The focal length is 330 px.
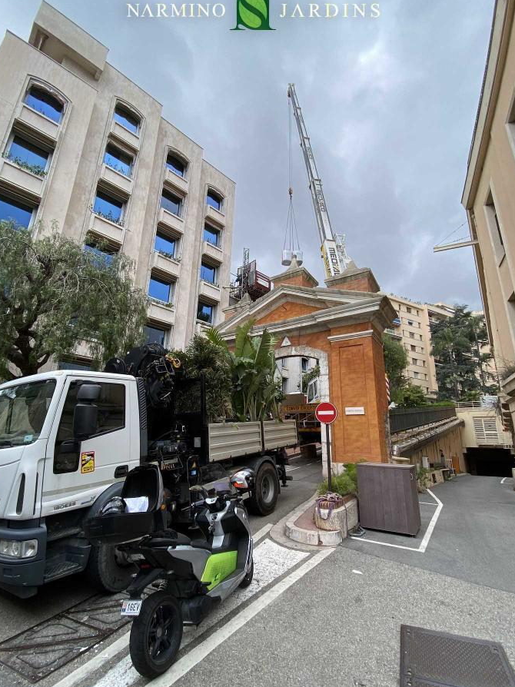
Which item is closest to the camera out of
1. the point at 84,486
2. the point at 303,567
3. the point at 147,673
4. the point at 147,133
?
the point at 147,673

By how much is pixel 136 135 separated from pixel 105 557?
71.3 ft

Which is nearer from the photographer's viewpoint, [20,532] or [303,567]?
[20,532]

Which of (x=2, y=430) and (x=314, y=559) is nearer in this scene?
(x=2, y=430)

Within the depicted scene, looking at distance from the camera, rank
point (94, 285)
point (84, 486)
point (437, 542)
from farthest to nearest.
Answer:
point (94, 285)
point (437, 542)
point (84, 486)

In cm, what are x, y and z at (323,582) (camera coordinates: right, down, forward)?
(83, 303, 404)

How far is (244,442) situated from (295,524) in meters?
1.78

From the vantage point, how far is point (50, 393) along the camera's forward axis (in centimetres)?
385

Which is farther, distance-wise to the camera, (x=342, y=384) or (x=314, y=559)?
(x=342, y=384)

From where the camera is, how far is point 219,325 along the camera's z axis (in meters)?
14.4

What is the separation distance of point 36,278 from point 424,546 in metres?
10.6

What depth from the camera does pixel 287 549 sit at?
5102 mm

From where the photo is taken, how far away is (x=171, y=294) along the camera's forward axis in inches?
744

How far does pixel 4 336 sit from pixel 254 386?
6509 mm

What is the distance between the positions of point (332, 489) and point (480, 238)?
15.8 metres

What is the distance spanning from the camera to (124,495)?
10.7ft

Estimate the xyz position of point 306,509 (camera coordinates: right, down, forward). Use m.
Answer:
(1.03, 3.55, 6.85)

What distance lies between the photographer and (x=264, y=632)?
303 cm

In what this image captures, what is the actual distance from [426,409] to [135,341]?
15704 mm

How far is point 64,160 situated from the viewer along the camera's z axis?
15401 millimetres

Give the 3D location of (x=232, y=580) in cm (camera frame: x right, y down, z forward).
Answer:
(-26, 249, 334)

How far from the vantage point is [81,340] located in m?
9.36

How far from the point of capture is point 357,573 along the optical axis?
14.3 feet
